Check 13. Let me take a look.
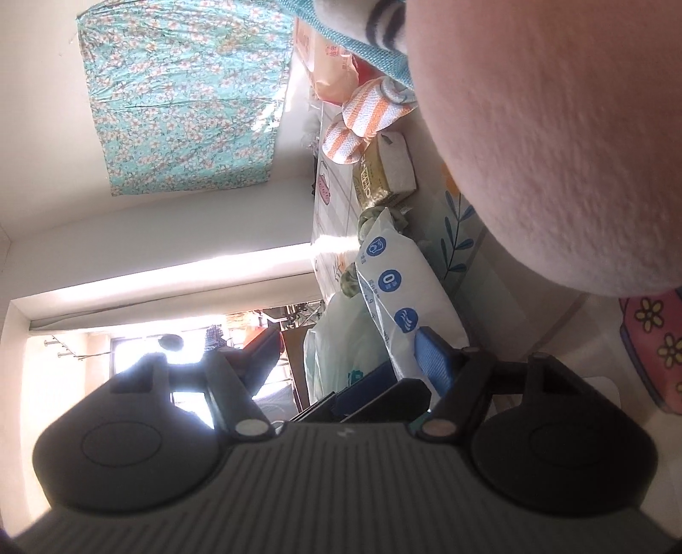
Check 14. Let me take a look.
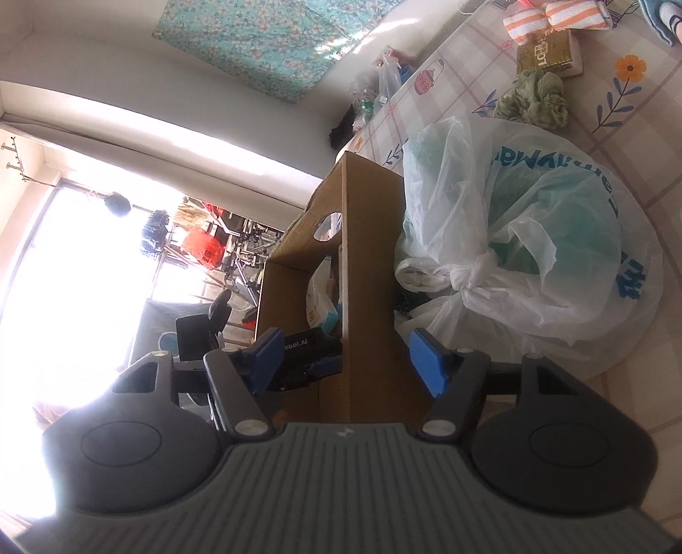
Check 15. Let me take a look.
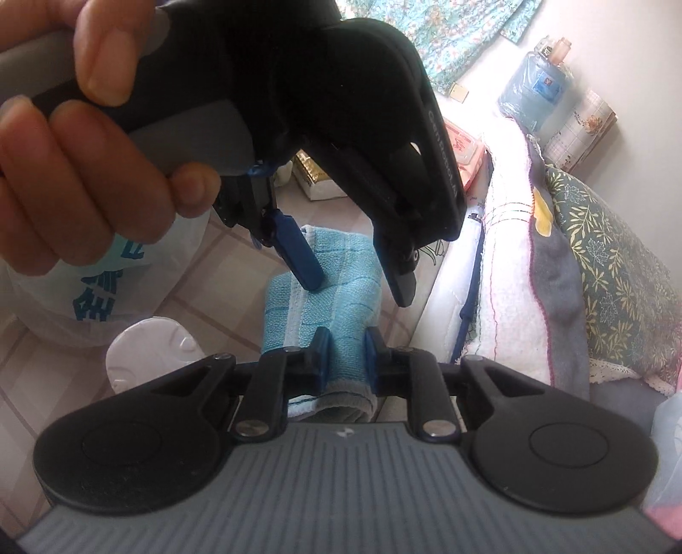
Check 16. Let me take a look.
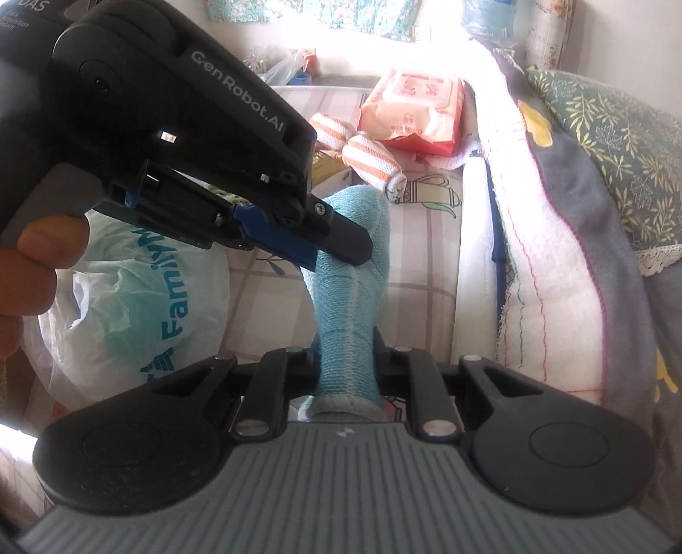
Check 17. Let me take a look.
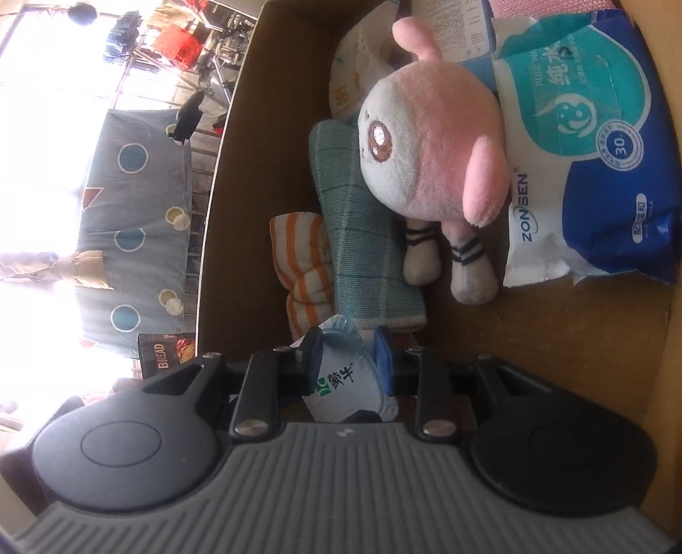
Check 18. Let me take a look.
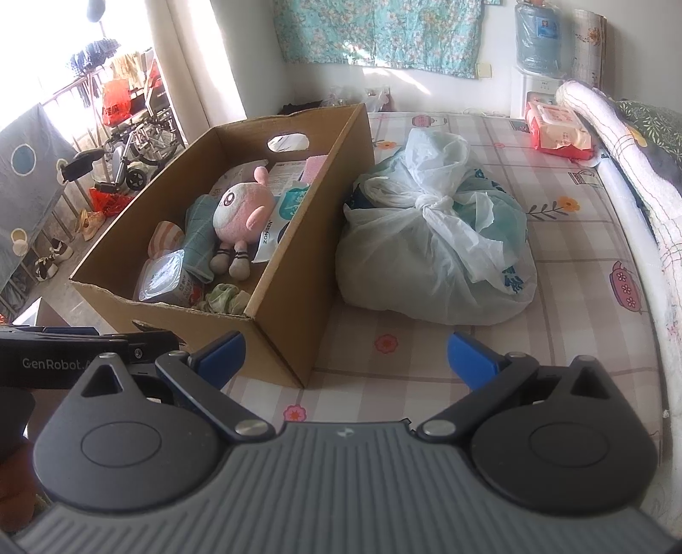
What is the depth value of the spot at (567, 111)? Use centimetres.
about 50.1 centimetres
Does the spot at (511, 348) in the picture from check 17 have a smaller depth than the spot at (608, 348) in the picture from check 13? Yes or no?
no
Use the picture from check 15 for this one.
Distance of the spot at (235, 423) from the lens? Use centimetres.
about 5.8 centimetres
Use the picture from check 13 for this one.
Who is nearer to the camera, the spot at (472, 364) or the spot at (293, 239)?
the spot at (472, 364)
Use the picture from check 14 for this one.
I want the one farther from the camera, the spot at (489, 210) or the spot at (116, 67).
the spot at (116, 67)
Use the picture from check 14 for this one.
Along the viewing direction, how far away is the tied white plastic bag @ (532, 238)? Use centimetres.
about 16.3 centimetres
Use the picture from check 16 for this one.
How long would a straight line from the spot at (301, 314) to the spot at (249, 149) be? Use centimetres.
about 18.0 centimetres
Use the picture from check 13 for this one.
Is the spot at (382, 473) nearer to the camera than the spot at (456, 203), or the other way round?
the spot at (382, 473)
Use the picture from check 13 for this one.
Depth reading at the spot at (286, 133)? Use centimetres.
about 158.2 centimetres
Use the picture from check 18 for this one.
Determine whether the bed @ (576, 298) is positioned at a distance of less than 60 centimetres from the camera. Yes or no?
yes
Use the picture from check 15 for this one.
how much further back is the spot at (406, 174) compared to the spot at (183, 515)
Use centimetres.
about 7.1 centimetres
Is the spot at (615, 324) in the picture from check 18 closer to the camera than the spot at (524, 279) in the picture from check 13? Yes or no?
no
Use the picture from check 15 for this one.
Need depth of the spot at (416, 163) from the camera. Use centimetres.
about 10.3 centimetres
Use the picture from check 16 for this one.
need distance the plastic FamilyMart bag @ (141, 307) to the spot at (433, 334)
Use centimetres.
about 21.1 centimetres
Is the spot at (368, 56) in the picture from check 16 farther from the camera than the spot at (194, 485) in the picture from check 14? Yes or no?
yes
